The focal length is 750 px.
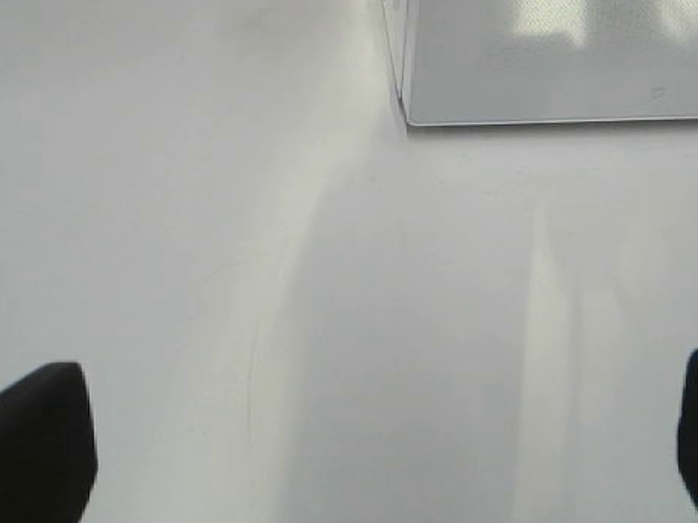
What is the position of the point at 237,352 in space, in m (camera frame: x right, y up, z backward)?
(-0.061, -0.050, -0.423)

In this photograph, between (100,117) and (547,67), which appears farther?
(100,117)

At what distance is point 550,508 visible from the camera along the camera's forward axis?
1.211 feet

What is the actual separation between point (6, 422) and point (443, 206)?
409mm

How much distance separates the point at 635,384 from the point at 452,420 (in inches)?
4.09

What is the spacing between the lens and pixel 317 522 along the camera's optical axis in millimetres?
365

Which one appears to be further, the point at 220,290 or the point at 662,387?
the point at 220,290

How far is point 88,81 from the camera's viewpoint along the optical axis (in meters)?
0.569

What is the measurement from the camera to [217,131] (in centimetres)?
53.5

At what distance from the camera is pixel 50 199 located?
494mm

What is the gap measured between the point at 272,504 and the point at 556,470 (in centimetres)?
14.1

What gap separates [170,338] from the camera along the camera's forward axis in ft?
1.405

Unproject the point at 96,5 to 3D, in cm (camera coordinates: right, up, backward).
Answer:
(-21.3, 21.7, -63.2)

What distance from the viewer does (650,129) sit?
0.539 metres

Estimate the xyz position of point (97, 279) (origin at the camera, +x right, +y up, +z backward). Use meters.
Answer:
(-0.148, -0.010, -0.453)

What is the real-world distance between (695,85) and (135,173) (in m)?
0.391

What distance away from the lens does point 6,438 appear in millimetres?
99

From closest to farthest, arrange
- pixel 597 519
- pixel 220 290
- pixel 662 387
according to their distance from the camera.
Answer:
1. pixel 597 519
2. pixel 662 387
3. pixel 220 290

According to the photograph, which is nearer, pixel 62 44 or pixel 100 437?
pixel 100 437

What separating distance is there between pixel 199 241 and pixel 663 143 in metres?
0.334

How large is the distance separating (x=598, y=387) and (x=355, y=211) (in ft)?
0.602

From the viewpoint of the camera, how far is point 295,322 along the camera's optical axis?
0.435 metres

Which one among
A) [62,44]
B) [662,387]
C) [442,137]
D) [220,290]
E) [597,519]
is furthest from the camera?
[62,44]
